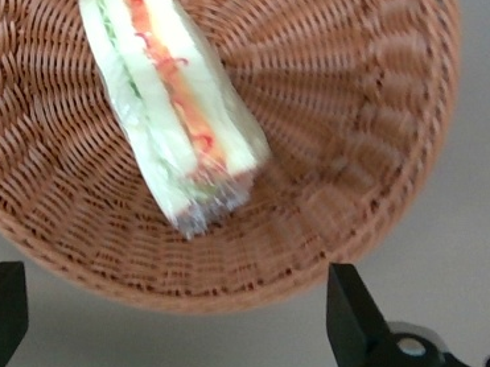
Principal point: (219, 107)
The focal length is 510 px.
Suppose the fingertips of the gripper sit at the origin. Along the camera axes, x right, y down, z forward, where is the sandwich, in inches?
0.1, -1.4, 2.2
